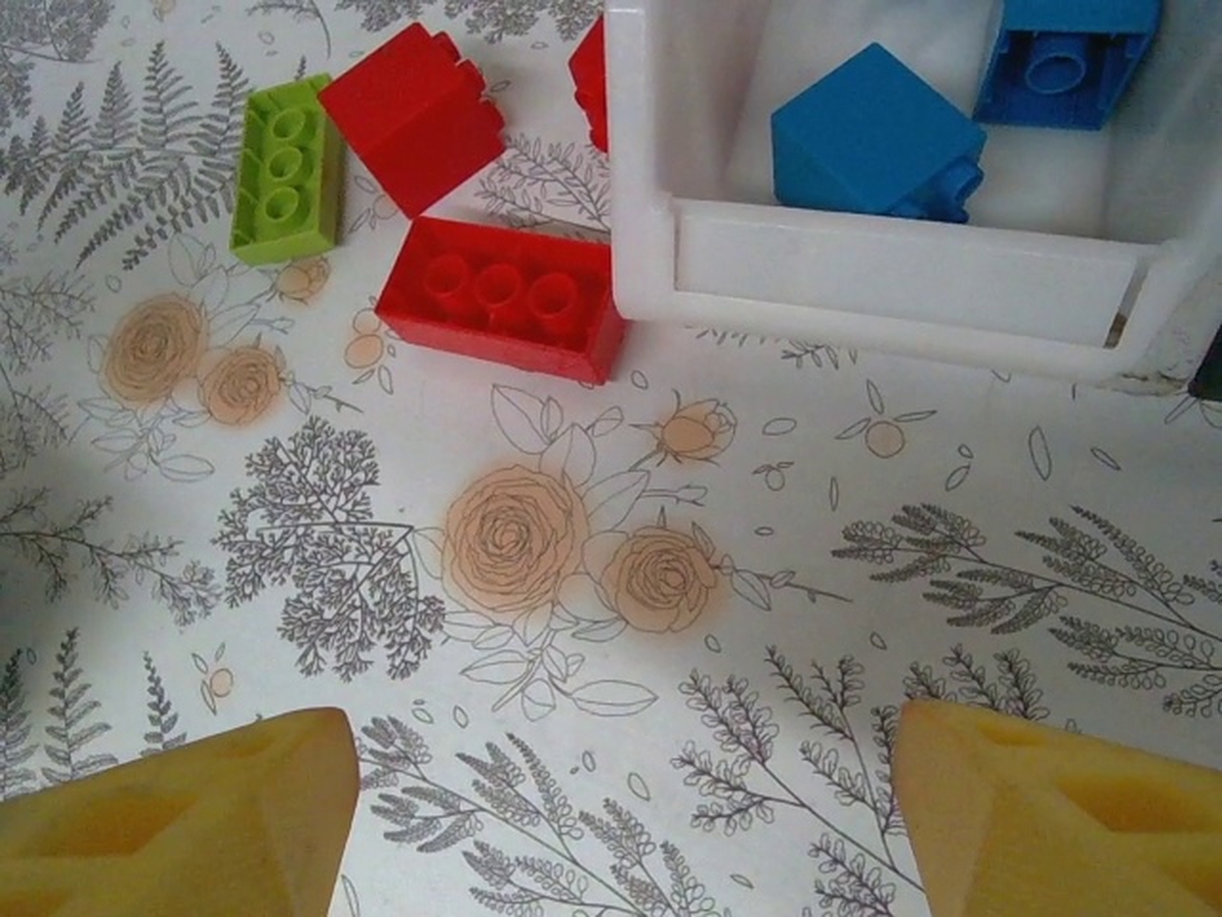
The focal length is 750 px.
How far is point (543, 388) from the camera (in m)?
0.21
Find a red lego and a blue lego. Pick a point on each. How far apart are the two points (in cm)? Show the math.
Red lego: pixel (510, 297), depth: about 19.6 cm
Blue lego: pixel (867, 142), depth: about 17.2 cm
Difference in the image plane: about 9.1 cm
Depth difference = 19.6 - 17.2 = 2.4 cm
Total distance = sqrt(difference in the image plane^2 + depth difference^2) = sqrt(9.1^2 + 2.4^2) = 9.4 cm
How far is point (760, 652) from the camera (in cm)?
17.5
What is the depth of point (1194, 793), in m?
0.07
